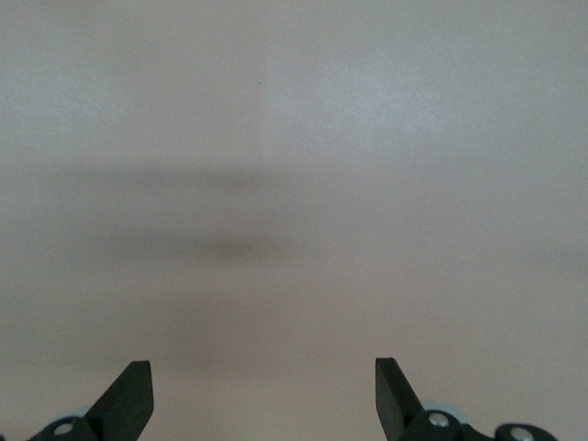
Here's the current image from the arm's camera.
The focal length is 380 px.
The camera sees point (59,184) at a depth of 55.4 cm.
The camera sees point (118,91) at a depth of 52.3 cm.
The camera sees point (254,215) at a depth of 55.1 cm.
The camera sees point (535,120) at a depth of 50.3 cm.
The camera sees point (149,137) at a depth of 53.4 cm.
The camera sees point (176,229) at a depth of 56.0 cm.
